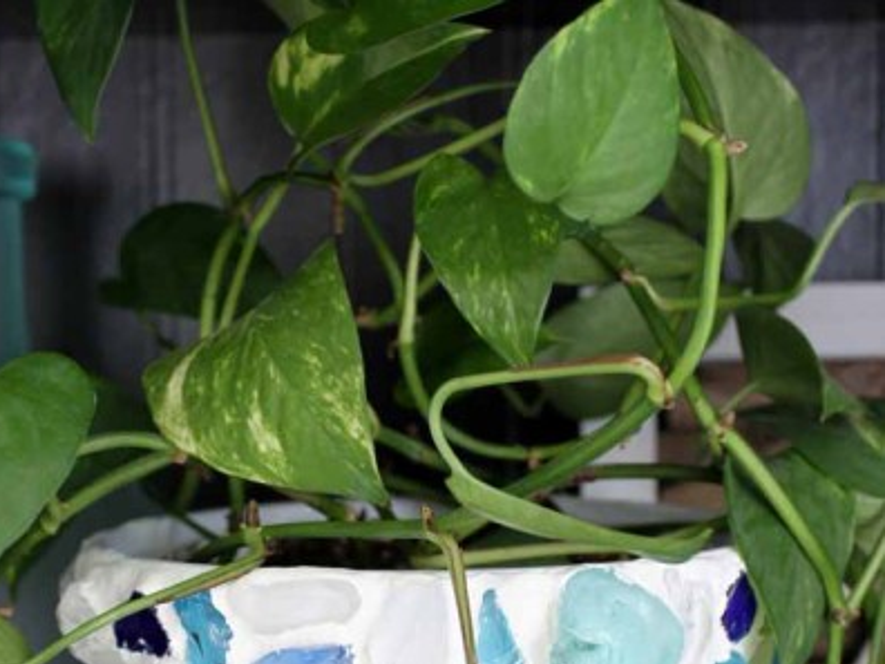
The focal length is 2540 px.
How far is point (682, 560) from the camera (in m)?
0.544
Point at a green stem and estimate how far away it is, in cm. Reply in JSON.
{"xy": [468, 644], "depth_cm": 51.2}
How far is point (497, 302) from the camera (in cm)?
50.7
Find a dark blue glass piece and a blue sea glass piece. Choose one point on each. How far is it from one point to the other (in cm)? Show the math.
Dark blue glass piece: pixel (740, 609), depth: about 56.3 cm
Blue sea glass piece: pixel (611, 642), depth: about 53.9 cm
Gap across the image: about 3.2 cm
Depth gap = 56.3 - 53.9 = 2.4 cm
Straight-line distance = sqrt(gap across the image^2 + depth gap^2) = sqrt(3.2^2 + 2.4^2) = 4.0 cm
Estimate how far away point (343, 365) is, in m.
0.495
